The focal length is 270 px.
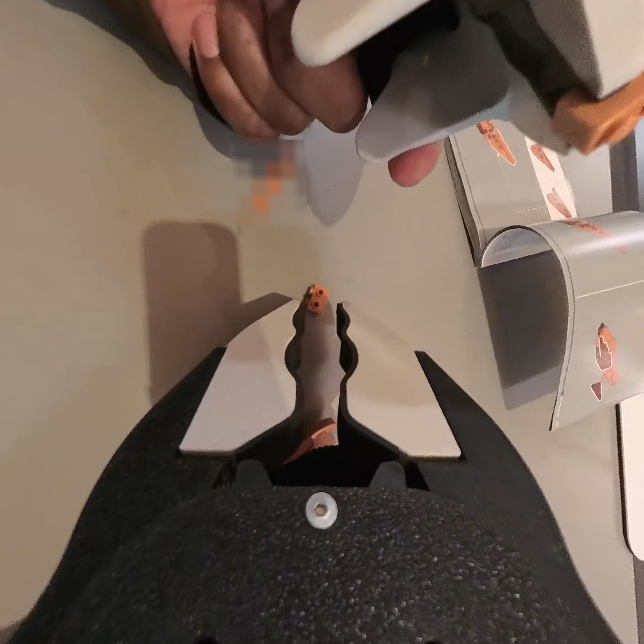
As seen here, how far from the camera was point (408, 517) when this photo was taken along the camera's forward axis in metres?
0.05

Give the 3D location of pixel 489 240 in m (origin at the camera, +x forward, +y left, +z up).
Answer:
(0.211, -0.131, 0.064)

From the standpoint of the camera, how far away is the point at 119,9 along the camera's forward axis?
13.4 centimetres

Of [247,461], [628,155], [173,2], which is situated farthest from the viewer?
[628,155]

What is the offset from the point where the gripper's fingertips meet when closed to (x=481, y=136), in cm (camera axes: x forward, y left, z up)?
(7.5, -13.1, 14.2)

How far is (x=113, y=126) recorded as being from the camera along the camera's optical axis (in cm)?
14.2

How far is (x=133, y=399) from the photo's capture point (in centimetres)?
13.7

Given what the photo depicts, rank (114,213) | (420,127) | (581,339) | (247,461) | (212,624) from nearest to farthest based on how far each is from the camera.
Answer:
(212,624)
(247,461)
(420,127)
(114,213)
(581,339)

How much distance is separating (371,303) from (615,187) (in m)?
0.32

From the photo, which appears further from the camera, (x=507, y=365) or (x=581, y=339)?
(x=507, y=365)

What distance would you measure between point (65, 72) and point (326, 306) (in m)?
0.18

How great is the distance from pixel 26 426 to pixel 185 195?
13.5cm

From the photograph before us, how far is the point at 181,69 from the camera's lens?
0.16 m

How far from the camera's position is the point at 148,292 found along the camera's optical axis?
14.2 cm

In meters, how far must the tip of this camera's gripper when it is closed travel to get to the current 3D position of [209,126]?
0.12

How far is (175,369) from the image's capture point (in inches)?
5.67

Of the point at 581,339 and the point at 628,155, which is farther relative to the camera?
the point at 628,155

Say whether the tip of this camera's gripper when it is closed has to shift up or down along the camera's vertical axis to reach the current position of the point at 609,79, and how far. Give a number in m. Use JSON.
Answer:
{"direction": "up", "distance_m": 0.032}

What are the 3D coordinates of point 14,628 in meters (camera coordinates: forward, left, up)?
(0.117, 0.133, -0.133)

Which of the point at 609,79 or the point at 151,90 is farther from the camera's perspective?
the point at 151,90

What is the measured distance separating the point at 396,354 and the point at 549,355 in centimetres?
22.4

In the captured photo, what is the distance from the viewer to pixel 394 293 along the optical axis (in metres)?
0.19

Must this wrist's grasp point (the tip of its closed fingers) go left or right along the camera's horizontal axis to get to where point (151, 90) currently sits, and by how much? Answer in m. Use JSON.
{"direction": "left", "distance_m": 0.093}

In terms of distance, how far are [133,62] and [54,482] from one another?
217 mm

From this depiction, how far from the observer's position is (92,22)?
5.57 inches

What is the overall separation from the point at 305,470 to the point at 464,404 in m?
0.10

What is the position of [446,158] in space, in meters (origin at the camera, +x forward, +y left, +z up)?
(0.213, -0.098, 0.129)
